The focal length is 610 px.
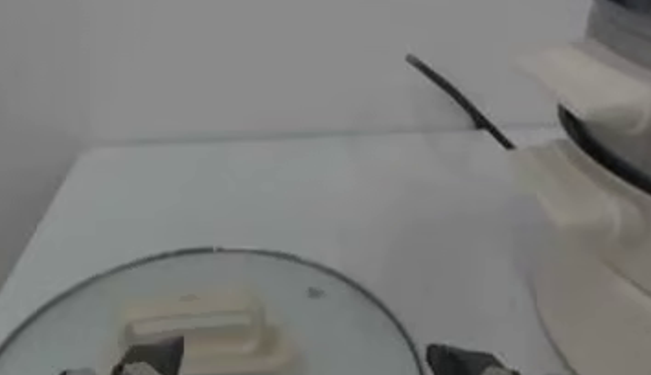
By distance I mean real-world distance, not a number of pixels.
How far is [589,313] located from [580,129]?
0.11 metres

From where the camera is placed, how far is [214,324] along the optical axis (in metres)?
0.34

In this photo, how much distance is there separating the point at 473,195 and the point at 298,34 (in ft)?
0.79

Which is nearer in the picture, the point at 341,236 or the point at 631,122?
the point at 631,122

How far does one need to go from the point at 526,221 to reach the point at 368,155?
179 millimetres

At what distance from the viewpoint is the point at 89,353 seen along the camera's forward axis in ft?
1.26

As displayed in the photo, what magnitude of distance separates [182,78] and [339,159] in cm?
18.7

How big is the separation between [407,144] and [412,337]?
29.3cm

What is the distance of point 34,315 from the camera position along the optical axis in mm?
417

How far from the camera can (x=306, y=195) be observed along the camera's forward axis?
1.895 ft

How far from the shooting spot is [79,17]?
0.60 m

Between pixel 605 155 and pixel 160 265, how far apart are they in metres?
0.32

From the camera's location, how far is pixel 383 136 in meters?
0.68

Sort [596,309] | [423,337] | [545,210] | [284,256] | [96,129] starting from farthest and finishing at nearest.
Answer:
[96,129] > [284,256] > [423,337] > [596,309] > [545,210]

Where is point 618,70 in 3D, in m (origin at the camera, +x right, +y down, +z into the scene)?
(0.138, -0.055, 0.300)

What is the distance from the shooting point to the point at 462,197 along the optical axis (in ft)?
1.89

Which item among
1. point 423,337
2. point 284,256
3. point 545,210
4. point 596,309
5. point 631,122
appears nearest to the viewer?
point 631,122

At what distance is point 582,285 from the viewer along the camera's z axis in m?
0.37

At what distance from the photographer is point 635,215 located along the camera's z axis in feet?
1.02

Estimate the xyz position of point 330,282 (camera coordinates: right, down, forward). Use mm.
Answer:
(2, 72, 458)

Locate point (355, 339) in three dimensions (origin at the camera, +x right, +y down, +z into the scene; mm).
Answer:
(19, 102, 408)

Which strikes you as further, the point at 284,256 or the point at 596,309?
the point at 284,256

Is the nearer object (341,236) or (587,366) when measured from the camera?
(587,366)
